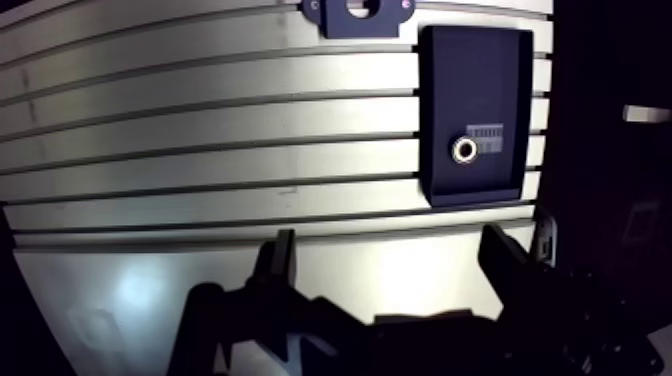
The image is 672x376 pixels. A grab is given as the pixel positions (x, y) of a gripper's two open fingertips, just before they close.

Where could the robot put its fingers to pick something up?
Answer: [[417, 117], [488, 115]]

